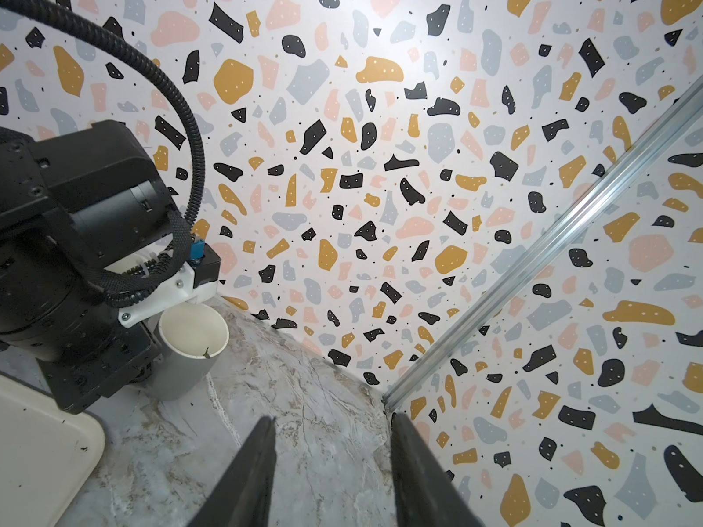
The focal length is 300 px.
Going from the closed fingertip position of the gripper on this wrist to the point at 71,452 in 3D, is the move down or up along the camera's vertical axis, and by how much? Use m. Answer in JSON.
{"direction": "down", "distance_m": 0.121}

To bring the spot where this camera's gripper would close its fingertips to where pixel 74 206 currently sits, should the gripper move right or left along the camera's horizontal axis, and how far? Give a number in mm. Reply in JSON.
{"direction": "left", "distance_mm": 145}

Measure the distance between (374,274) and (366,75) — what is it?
0.341 m

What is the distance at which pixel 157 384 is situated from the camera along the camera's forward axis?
33.1 centimetres

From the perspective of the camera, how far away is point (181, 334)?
14.11 inches

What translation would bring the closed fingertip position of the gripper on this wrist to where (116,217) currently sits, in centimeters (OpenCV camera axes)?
(-13.3, -7.5, 7.2)

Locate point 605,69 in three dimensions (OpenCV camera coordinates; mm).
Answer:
(422, -304, 519)

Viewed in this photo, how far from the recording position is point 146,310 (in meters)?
0.233

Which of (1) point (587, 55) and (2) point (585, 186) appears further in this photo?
(2) point (585, 186)

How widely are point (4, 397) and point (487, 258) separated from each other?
0.728 m

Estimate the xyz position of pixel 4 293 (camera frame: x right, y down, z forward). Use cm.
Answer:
(-18.3, 1.5, 14.4)

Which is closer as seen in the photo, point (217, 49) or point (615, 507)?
point (615, 507)

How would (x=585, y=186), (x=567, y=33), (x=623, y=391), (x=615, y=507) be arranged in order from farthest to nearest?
(x=585, y=186), (x=567, y=33), (x=623, y=391), (x=615, y=507)

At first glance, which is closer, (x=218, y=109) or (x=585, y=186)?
(x=218, y=109)

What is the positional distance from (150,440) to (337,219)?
1.368 feet

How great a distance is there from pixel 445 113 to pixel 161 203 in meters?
0.487

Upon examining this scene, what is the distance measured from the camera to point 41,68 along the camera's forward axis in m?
0.430

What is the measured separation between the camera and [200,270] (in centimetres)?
26.7

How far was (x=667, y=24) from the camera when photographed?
19.85 inches

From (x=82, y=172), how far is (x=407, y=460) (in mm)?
198

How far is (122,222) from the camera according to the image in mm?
170

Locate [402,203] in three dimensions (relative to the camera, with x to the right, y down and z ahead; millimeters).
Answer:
(96, -107, 574)

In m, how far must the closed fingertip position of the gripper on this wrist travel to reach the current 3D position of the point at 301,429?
0.441

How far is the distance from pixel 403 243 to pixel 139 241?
1.593 ft

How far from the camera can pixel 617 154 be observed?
574mm

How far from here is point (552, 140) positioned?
0.554 meters

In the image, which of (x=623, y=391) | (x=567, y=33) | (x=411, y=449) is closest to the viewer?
(x=411, y=449)
